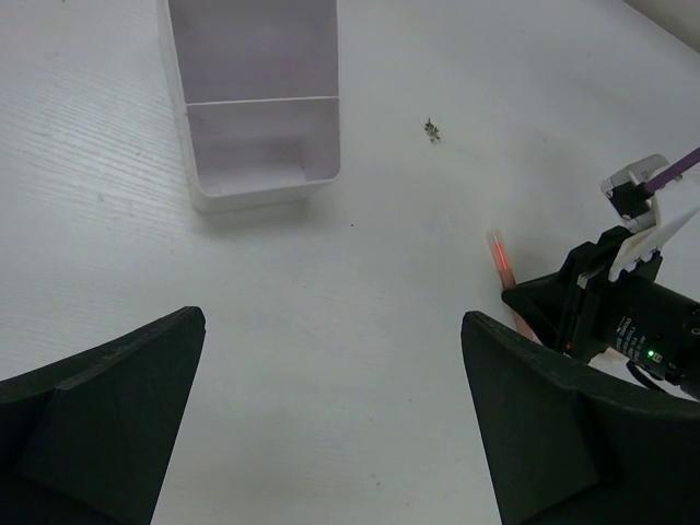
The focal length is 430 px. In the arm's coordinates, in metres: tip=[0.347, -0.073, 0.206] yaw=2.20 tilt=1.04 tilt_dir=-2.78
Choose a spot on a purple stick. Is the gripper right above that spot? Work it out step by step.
Purple stick: pixel (657, 183)
Going straight down, the gripper lands at: (238, 315)
Error right in the picture ≈ 0.221 m
Error up in the picture ≈ 0.081 m
Picture right, in the arm's axes = (cos(yaw), sin(yaw)) = (cos(2.20), sin(2.20)) = (-0.589, 0.808)
Picture up, in the arm's axes = (-sin(yaw), cos(yaw)) = (-0.808, -0.589)
Move = error right × picture right + error up × picture up = 0.221 × (-0.589, 0.808) + 0.081 × (-0.808, -0.589) = (-0.196, 0.131) m
Target = tip + move = (0.347, -0.073) + (-0.196, 0.131) = (0.151, 0.058) m
Distance to move = √((-0.196)² + 0.131²) = 0.236 m
Lined up (within 0.02 m)? 0.236 ≥ 0.02, so no
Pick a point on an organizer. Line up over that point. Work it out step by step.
Organizer: pixel (252, 65)
Going straight down, the gripper lands at: (238, 315)
Error right in the picture ≈ -0.003 m
Error up in the picture ≈ 0.176 m
Picture right, in the arm's axes = (cos(yaw), sin(yaw)) = (cos(2.20), sin(2.20)) = (-0.589, 0.808)
Picture up, in the arm's axes = (-sin(yaw), cos(yaw)) = (-0.808, -0.589)
Move = error right × picture right + error up × picture up = -0.003 × (-0.589, 0.808) + 0.176 × (-0.808, -0.589) = (-0.140, -0.106) m
Target = tip + move = (0.347, -0.073) + (-0.140, -0.106) = (0.207, -0.179) m
Distance to move = √((-0.140)² + (-0.106)²) = 0.176 m
Lined up already (within 0.02 m)? 0.176 ≥ 0.02, so no
